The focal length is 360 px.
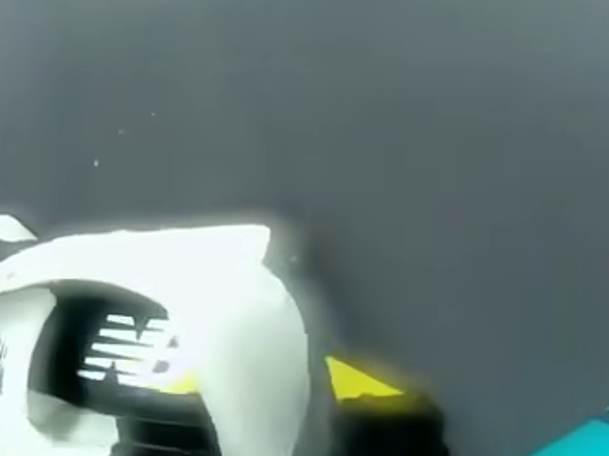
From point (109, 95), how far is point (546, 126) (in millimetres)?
259

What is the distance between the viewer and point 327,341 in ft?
0.566

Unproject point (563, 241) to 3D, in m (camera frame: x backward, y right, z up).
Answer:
(-0.180, 0.158, -0.008)

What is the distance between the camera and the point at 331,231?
175 mm

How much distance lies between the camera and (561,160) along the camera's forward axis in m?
0.182

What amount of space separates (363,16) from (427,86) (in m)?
0.054

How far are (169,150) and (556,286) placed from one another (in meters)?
0.233

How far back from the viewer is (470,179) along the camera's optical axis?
0.179 m

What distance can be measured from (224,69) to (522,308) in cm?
21.1

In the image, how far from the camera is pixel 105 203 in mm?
170

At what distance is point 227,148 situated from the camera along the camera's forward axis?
0.570 feet

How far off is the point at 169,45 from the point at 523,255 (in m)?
0.231

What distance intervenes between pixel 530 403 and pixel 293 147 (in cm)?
21.1

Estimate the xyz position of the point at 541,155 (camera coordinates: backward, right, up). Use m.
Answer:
(-0.182, 0.142, 0.043)

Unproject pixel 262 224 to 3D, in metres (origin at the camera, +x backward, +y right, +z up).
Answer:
(-0.173, -0.020, 0.002)

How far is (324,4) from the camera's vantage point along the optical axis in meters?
0.179

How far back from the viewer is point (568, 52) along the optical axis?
18.6 centimetres

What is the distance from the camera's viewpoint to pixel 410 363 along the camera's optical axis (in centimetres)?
17.4
